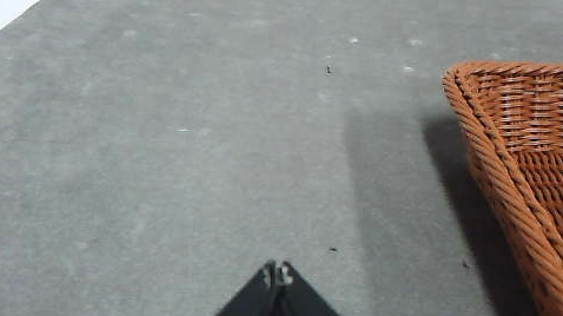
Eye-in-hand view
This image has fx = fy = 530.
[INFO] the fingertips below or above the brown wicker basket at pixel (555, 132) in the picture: below
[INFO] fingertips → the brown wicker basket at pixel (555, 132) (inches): 12.6
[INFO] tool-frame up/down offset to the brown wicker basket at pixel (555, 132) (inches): down by 1.4
